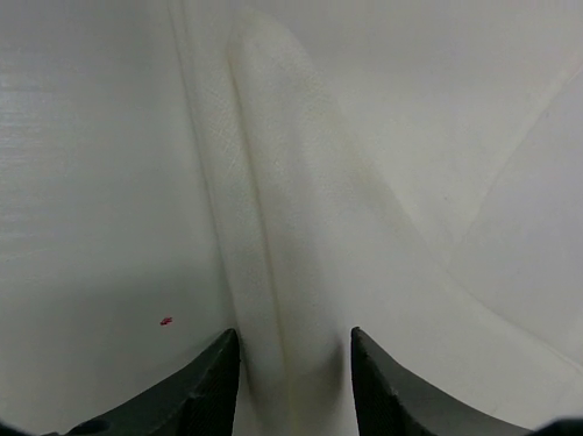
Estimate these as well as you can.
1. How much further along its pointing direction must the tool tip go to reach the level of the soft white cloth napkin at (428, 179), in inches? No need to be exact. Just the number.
3
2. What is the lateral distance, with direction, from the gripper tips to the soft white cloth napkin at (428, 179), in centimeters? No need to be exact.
6 right
